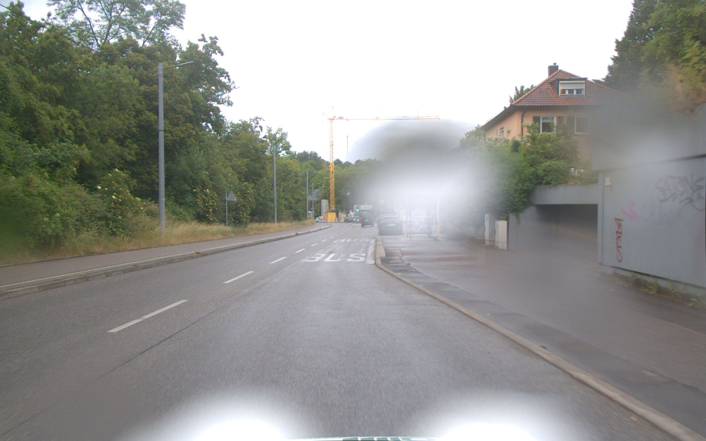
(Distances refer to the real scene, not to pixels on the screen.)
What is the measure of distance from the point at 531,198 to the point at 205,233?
1973 cm

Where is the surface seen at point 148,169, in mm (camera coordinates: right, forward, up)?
(-13383, 37669, 2846)

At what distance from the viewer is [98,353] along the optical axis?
6.50m

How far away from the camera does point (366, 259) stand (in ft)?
65.1

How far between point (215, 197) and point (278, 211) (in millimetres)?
31908

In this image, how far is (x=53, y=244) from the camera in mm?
18355

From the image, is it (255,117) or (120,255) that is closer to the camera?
(120,255)

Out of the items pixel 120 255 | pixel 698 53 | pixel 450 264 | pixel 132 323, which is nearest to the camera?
pixel 132 323

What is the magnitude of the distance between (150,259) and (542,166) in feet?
49.7

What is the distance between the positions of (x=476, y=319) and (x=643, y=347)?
8.19ft

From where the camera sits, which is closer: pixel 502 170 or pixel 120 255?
pixel 120 255

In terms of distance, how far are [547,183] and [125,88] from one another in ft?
71.1

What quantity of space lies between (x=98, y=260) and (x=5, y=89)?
8.66 metres

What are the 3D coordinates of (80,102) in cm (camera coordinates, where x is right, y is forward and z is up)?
(-1391, 2964, 545)

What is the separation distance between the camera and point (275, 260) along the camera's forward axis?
19.8 m

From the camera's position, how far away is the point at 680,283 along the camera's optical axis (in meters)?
10.1

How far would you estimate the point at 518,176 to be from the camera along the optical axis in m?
23.5

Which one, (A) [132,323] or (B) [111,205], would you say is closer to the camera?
(A) [132,323]

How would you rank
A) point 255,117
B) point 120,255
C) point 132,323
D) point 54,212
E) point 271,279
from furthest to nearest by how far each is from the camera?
point 255,117 > point 120,255 > point 54,212 > point 271,279 > point 132,323

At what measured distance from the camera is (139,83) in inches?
1264

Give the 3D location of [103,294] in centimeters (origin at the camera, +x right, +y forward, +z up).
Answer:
(-498, 1159, -144)

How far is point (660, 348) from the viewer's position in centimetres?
650

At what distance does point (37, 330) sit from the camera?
789 centimetres
